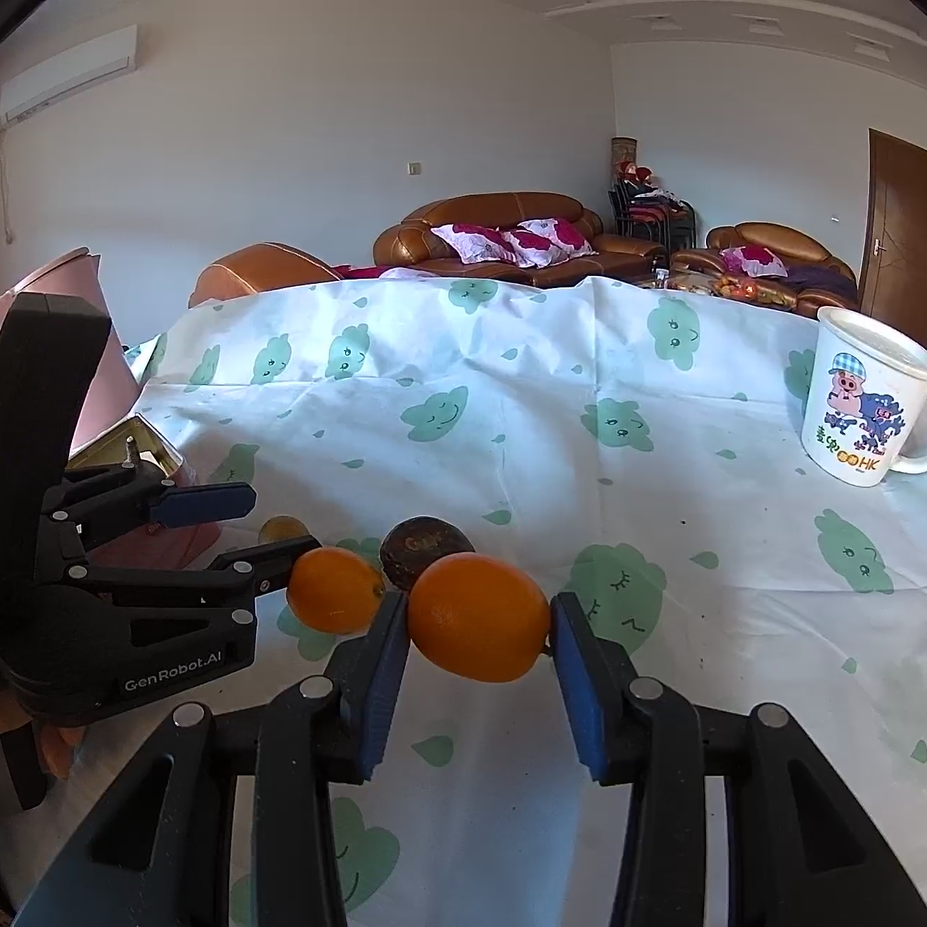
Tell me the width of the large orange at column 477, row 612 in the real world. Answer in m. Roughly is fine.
0.04
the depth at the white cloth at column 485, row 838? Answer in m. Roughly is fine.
0.10
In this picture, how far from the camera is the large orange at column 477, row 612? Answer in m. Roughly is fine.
0.11
